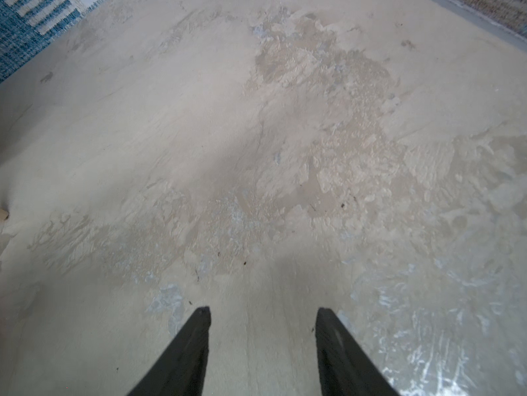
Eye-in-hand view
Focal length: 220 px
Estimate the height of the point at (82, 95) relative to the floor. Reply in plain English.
It's 0.000m up.
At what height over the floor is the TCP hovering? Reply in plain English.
The tips are 0.056m up.
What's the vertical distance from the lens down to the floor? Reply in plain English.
It's 0.160m up.
